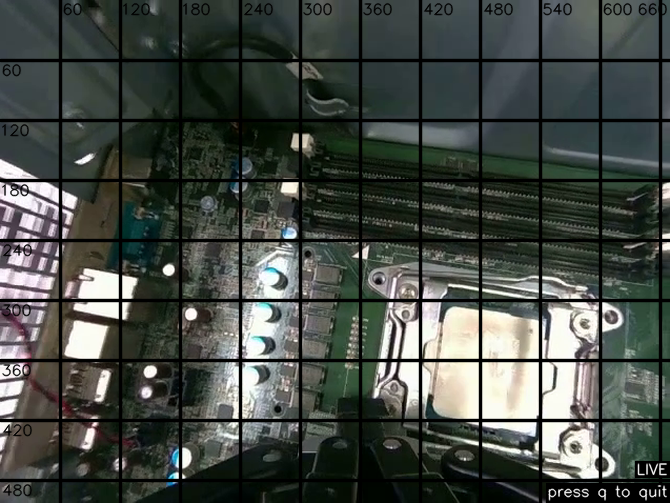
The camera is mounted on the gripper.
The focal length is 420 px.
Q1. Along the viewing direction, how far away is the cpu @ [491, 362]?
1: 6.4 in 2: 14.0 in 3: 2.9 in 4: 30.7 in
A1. 1

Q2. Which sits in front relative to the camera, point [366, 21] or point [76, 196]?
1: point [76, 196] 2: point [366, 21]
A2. 2

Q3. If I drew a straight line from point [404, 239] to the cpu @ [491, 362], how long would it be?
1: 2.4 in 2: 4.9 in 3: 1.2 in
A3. 1

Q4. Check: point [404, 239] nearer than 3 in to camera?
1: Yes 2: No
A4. 2

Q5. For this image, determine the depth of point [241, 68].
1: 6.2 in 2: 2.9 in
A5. 1

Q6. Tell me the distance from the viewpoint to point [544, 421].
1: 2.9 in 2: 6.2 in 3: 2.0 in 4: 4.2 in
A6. 2

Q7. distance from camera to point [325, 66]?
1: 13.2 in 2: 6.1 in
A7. 2

